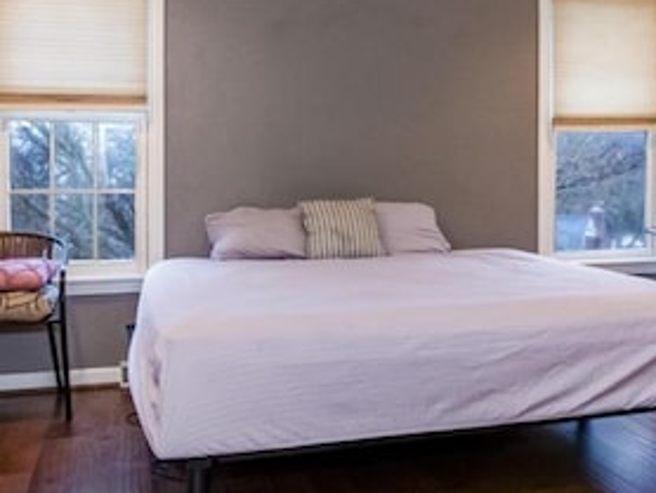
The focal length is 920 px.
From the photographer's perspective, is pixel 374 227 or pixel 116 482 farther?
pixel 374 227

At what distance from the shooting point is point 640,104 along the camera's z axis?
536cm

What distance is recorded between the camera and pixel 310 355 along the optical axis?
276 cm

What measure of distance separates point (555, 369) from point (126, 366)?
251cm

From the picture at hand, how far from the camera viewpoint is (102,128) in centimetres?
482

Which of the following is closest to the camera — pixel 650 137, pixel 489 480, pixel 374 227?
pixel 489 480

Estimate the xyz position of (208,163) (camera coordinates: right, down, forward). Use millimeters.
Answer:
(-601, -432, 4850)

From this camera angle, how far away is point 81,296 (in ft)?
15.7

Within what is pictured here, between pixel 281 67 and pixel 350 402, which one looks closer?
pixel 350 402

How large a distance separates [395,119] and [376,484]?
2291 mm

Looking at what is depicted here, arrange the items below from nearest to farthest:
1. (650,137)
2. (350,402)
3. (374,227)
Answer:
(350,402) → (374,227) → (650,137)

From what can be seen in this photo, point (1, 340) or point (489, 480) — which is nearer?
point (489, 480)

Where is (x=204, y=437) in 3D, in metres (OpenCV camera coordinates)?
(-0.33, 0.53, 2.69)

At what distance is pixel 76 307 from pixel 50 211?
500mm

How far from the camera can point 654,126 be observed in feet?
17.7

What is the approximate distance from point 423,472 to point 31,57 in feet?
9.11

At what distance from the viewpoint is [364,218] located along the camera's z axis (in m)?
4.62

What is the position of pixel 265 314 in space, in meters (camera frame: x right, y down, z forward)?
(-0.18, 0.20, 2.84)

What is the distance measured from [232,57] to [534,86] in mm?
1717

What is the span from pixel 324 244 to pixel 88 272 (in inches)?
48.1

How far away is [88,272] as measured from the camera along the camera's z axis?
4.84 meters

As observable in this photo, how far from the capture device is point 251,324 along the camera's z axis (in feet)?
9.10

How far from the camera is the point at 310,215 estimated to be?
461cm
